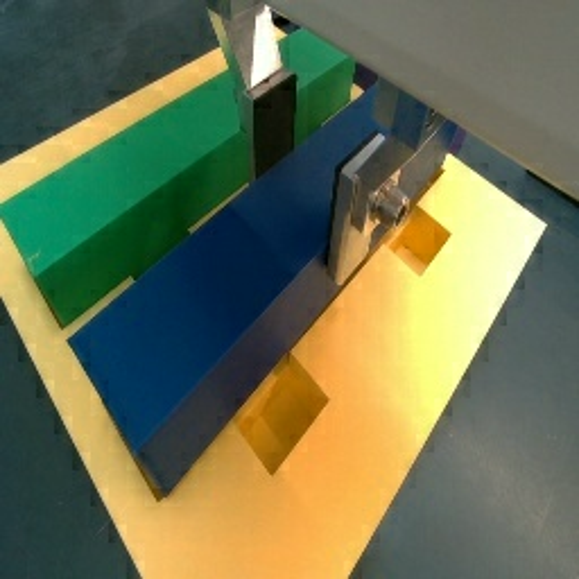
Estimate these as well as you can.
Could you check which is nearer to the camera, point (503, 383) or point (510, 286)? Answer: point (510, 286)
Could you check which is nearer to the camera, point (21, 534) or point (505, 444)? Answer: point (21, 534)
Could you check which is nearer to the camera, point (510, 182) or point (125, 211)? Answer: point (125, 211)
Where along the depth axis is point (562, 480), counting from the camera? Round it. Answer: 19 cm
